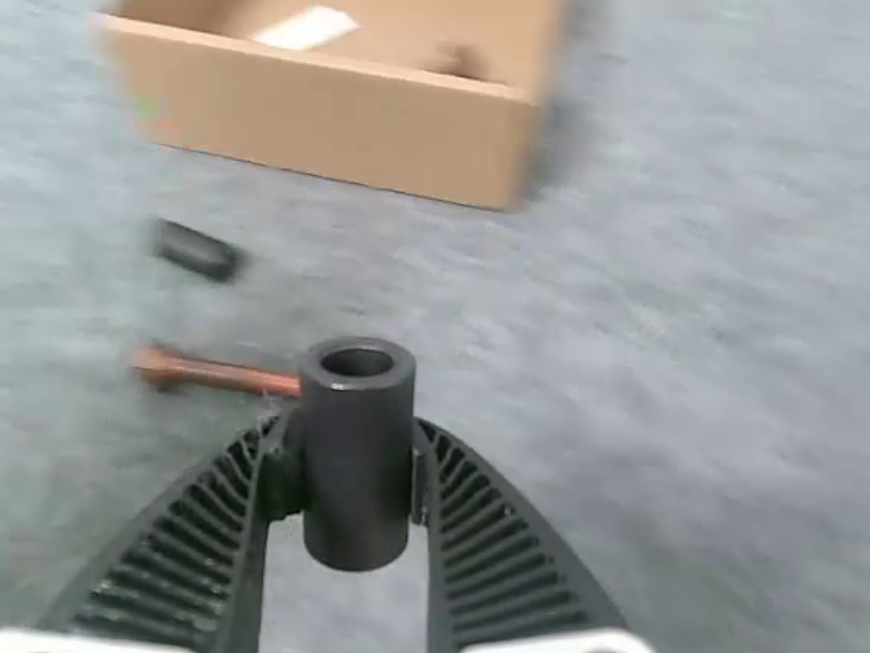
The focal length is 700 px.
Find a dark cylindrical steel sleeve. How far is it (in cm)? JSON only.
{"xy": [378, 398], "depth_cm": 11.1}
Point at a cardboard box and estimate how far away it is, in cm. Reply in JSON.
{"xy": [355, 107], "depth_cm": 29.9}
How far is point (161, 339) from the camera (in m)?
0.293
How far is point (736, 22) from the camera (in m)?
0.408
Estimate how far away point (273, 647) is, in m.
0.229
